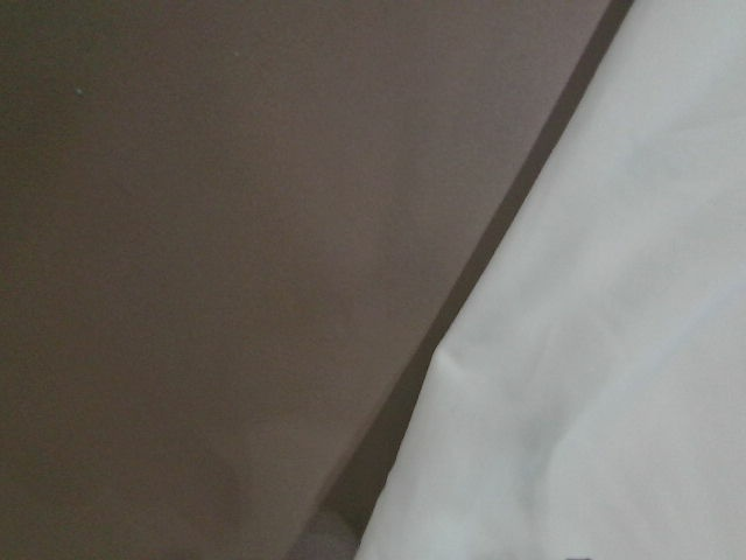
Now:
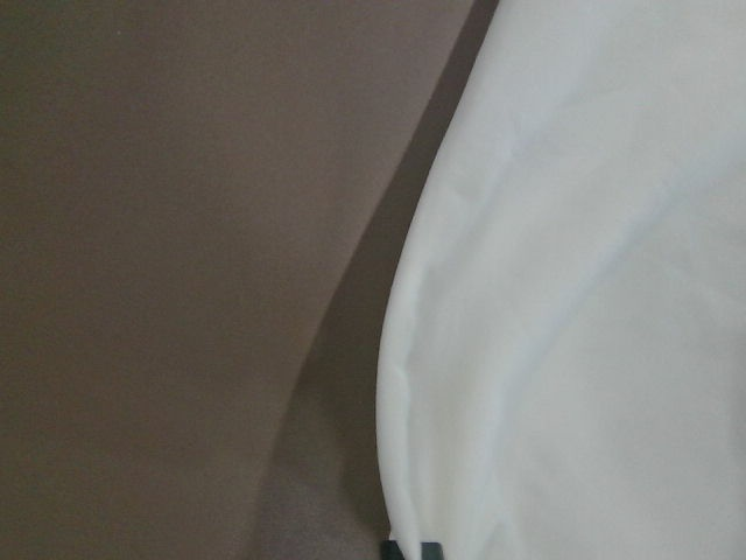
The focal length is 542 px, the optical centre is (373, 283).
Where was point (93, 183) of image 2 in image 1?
[197, 206]
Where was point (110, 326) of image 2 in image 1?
[203, 354]
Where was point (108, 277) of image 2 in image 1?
[205, 304]
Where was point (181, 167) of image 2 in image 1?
[286, 194]
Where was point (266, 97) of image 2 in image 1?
[376, 126]
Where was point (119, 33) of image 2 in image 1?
[233, 52]
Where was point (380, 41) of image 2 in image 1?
[496, 73]
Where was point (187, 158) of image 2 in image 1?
[292, 185]
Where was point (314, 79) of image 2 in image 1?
[426, 110]
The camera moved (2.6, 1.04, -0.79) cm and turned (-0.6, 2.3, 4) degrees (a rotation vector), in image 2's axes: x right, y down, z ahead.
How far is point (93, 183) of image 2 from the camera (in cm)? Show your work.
Same point in image 1: (197, 206)
Lens distortion: small
Without the rotation = (197, 206) rotated by (0.6, -2.3, -4) degrees = (167, 213)
Shift in x = 167 - 93 = 74 px
Pixels from centre = 167 - 373 = -206 px
Depth = (focal length × move right - pixels from centre × move ahead) / shift = (542 × 2.6 - (-206) × (-0.79)) / 74 = (1409.2 - 162.74) / 74 = 1246.46 / 74 = 16.8 cm
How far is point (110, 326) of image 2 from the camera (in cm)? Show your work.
Same point in image 1: (203, 354)
Lens distortion: small
Without the rotation = (203, 354) rotated by (0.6, -2.3, -4) degrees = (184, 362)
Shift in x = 184 - 110 = 74 px
Pixels from centre = 184 - 373 = -189 px
Depth = (focal length × move right - pixels from centre × move ahead) / shift = (542 × 2.6 - (-189) × (-0.79)) / 74 = (1409.2 - 149.31) / 74 = 1259.89 / 74 = 17.0 cm
